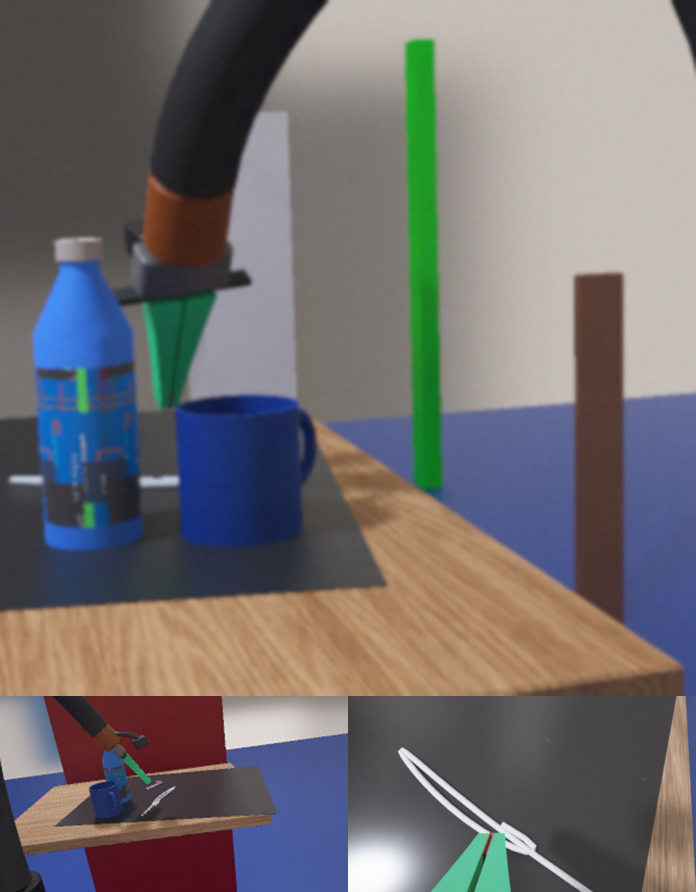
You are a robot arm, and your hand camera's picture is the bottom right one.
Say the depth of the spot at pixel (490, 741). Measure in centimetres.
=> It's roughly 20.3 centimetres from the lens.
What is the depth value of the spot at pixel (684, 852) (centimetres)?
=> 18.2 centimetres or so.
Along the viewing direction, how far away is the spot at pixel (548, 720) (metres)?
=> About 0.214 metres.
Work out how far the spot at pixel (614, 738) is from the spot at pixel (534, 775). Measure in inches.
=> Somewhere around 4.0 inches.
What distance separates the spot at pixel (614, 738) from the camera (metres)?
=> Estimated at 0.213 metres.
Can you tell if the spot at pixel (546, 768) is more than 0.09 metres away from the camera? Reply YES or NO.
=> YES.
